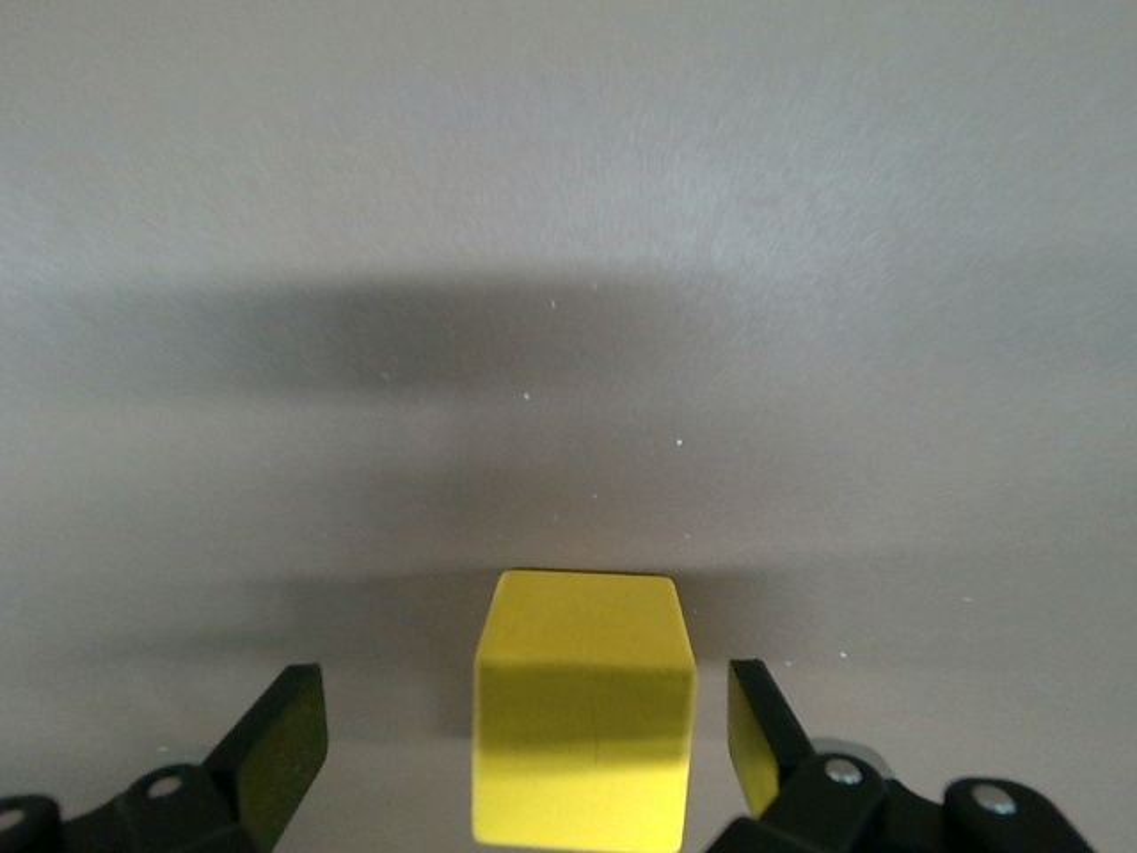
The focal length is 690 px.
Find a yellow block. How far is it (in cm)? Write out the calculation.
Pixel: (583, 702)
Edge pixels: (473, 706), (693, 717)
Apparent size = √((693 − 473)² + (717 − 706)²) = 220 px
True size ≈ 5.0 cm
Depth = focal length × true size / apparent size = 690 × 5.0 / 220 = 15.7 cm
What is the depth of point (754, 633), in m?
0.201
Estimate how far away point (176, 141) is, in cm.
17.8
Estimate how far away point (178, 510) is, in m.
0.199
